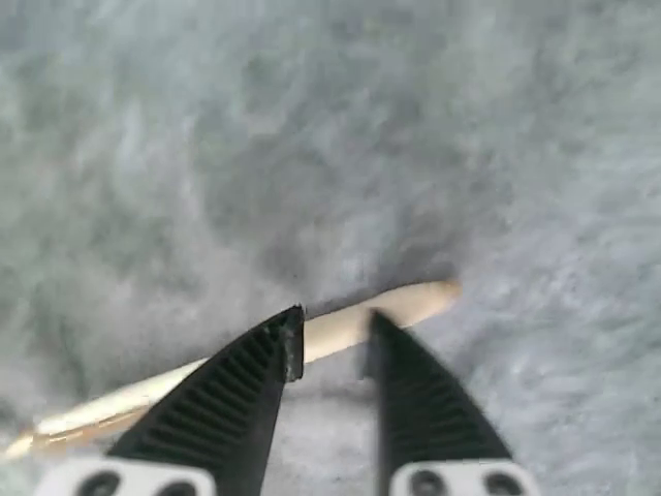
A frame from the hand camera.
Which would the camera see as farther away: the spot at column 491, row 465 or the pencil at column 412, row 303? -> the pencil at column 412, row 303
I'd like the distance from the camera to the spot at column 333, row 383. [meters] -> 0.141 meters
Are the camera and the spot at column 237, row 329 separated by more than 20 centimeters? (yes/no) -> no
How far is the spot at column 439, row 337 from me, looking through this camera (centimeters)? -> 13.4 centimeters
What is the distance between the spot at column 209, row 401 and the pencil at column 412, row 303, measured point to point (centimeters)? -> 5.8 centimeters
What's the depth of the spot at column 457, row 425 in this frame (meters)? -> 0.089 meters
